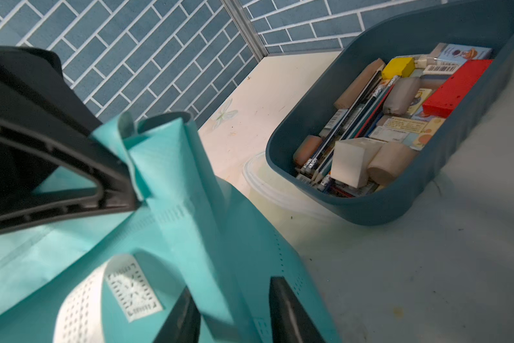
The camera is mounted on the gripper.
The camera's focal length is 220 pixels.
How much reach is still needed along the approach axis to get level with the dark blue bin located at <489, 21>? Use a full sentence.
The approach depth from the fingertips to the dark blue bin located at <489, 21> is about 20.3 centimeters.
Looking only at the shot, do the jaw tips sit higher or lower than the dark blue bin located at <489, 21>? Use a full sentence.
The jaw tips are lower in the shot.
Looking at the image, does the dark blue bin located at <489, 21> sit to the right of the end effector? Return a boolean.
True
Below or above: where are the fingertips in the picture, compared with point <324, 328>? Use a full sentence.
In the picture, the fingertips are above point <324, 328>.
